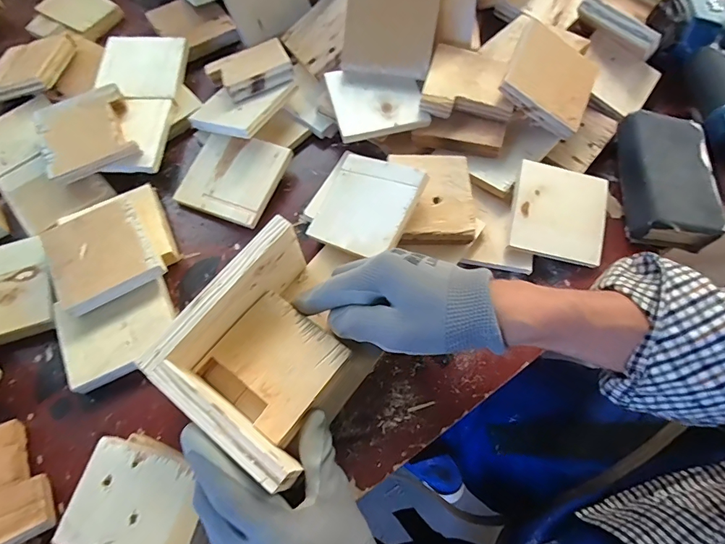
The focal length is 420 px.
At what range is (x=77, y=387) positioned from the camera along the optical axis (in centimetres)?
34.4

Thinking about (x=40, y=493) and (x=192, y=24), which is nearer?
(x=40, y=493)

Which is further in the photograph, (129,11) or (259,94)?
(129,11)

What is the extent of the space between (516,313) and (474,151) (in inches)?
8.22

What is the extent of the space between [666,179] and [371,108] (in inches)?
11.16

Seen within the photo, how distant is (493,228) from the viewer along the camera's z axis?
41.0 centimetres

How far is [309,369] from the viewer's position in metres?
0.318

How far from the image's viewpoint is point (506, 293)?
290mm

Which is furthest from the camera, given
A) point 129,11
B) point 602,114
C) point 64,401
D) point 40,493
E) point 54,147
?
point 129,11

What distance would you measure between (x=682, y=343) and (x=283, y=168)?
14.14 inches

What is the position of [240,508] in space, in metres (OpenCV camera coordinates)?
(-0.073, 0.141, 0.250)

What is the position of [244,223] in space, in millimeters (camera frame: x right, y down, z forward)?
(-115, -47, 411)

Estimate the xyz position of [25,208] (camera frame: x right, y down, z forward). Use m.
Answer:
(-0.328, -0.062, 0.410)

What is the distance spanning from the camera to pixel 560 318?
10.94 inches

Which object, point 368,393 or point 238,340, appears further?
point 368,393

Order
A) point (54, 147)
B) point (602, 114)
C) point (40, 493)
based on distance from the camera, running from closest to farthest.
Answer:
point (40, 493), point (54, 147), point (602, 114)

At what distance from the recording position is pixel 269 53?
45.4 cm

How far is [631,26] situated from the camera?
45.1 cm

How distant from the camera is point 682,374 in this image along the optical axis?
0.875 feet

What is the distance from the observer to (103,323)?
36.5 cm

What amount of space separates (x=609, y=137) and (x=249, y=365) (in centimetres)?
42.9

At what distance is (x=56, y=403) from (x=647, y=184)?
0.569 m

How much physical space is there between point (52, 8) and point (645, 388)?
740 mm
